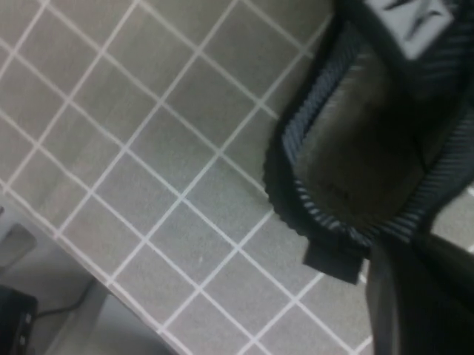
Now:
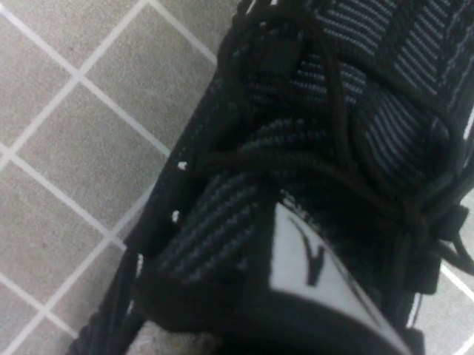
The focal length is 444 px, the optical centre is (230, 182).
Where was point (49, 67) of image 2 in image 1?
out of view
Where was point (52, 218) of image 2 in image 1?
[268, 38]
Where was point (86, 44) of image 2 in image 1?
out of view
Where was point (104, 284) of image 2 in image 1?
[300, 85]
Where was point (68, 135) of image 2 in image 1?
out of view
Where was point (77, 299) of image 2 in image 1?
[282, 96]
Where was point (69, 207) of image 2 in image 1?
[279, 30]
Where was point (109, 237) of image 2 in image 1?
[305, 51]
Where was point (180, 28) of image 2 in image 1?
out of view
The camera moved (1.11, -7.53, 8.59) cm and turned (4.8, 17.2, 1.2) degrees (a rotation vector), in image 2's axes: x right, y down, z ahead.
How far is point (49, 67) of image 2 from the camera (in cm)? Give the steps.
Same point in image 1: out of view, so can't triangulate
Estimated depth ≈ 17.0 cm
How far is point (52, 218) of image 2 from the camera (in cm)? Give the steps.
Same point in image 1: (268, 38)
Lens distortion: small
Without the rotation = (268, 38) rotated by (-4.8, -17.2, -1.2) degrees = (131, 77)
Disparity in y = 77 − 218 = -141 px
Pixels from centre = 77 − 182 = -105 px
Depth = (focal length × move down − pixels from centre × move ahead) ÷ disparity = (444 × (-7.53) − (-105) × 8.59) ÷ (-141) = (-3343.32 − (-901.95)) ÷ (-141) = -2441.37 ÷ (-141) = 17.3 cm
